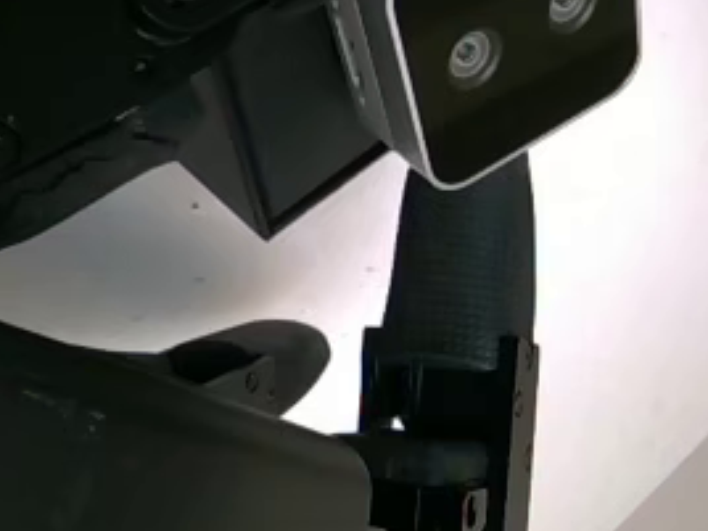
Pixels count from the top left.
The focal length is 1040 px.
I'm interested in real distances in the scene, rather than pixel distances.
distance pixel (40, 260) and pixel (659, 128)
approximately 24.1 centimetres
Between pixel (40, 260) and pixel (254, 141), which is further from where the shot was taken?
pixel (40, 260)
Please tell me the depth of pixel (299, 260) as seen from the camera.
approximately 26.0 centimetres
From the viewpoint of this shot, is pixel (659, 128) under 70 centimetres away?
yes
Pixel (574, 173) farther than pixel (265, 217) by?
approximately 16.5 centimetres
